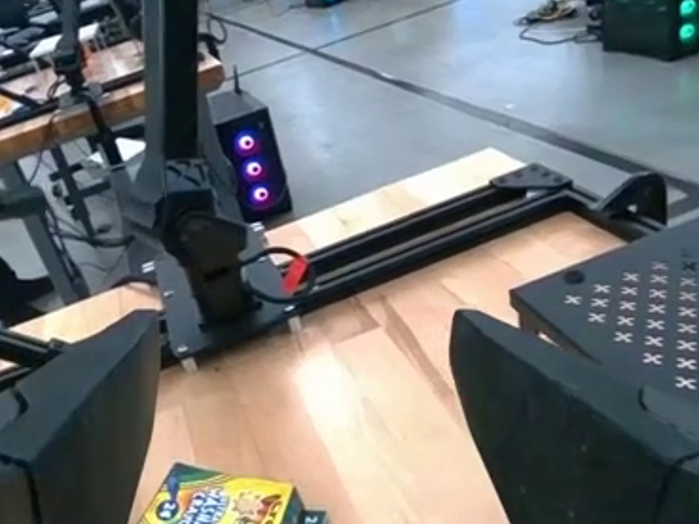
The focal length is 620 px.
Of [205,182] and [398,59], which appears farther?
[398,59]

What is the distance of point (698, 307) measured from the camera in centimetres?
29.2

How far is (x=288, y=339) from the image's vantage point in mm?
573

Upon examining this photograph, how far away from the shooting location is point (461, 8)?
4643 mm

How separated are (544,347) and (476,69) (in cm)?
366.4

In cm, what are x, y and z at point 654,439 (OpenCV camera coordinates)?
(3.1, 1.8, 6.9)

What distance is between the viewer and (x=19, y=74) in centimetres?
201.0

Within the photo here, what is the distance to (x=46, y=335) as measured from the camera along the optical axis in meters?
0.651

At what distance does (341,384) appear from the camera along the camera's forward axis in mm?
513

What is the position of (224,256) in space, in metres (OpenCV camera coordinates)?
(-0.113, -0.005, 0.546)

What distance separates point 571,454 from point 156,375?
0.062 metres

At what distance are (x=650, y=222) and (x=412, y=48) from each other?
12.490 ft

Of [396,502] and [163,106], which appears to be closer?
[396,502]

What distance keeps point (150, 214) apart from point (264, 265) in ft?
0.491

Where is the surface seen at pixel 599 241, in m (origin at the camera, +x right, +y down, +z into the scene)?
(0.227, -0.020, 0.608)

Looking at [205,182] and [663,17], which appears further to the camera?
[663,17]

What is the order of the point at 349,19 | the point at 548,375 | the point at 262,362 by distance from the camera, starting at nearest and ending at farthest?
the point at 548,375
the point at 262,362
the point at 349,19

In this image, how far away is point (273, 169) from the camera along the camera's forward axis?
2.453 meters

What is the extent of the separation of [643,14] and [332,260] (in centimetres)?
305.6

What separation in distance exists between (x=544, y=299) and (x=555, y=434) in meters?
0.243

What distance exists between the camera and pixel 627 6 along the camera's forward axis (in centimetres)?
315.7

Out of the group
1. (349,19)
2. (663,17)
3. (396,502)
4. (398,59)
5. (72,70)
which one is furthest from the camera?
(349,19)

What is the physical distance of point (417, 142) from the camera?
2890mm
